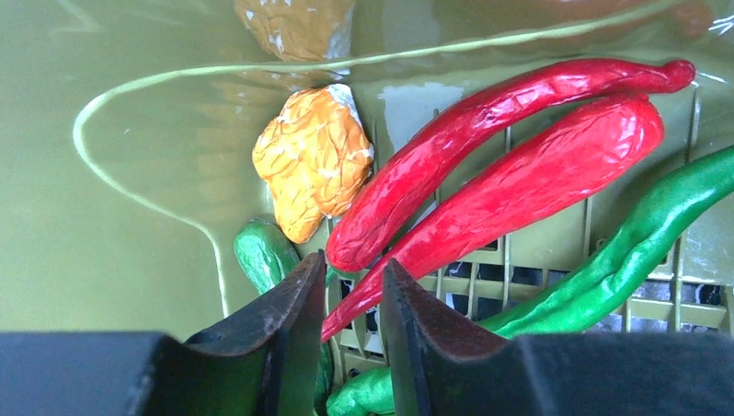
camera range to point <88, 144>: 0.140 metres
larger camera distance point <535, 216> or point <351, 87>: point <351, 87>
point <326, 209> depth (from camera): 0.201 metres
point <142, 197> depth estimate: 0.169 metres
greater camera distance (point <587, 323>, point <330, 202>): point <330, 202>
